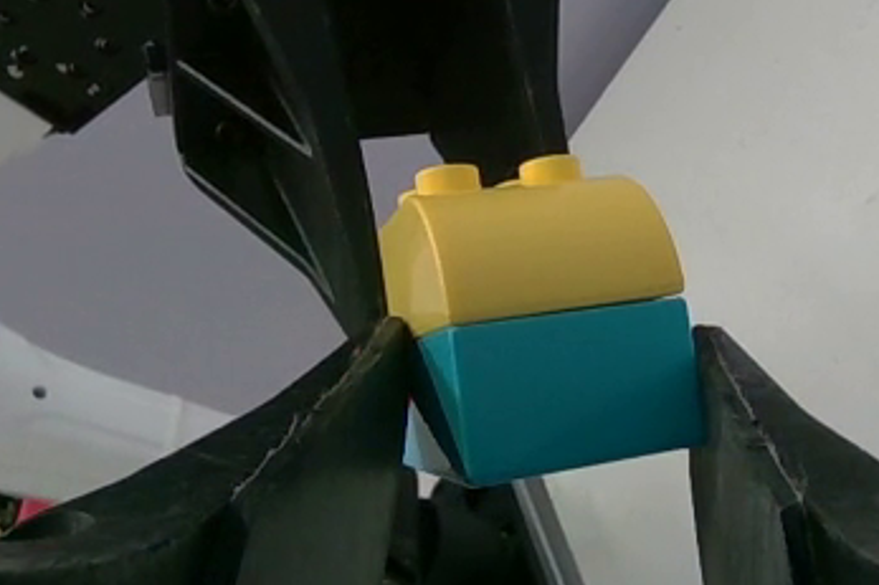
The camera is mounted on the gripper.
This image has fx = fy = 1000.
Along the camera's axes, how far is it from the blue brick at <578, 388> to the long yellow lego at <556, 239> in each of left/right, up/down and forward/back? Left by 0.3 cm, up by 1.8 cm and forward by 0.4 cm
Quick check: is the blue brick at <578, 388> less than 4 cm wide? Yes
